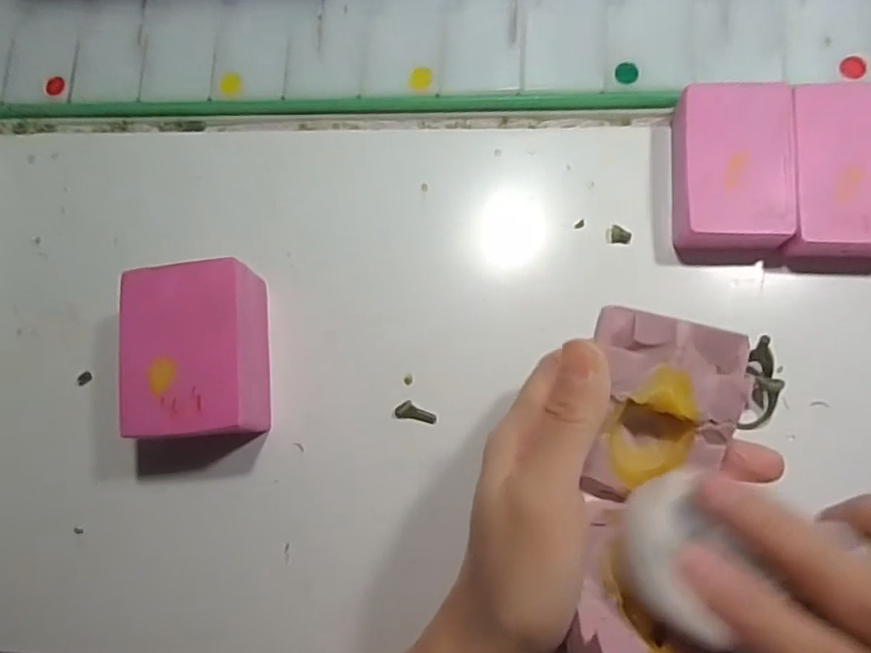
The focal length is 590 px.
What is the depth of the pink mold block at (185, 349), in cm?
25.9
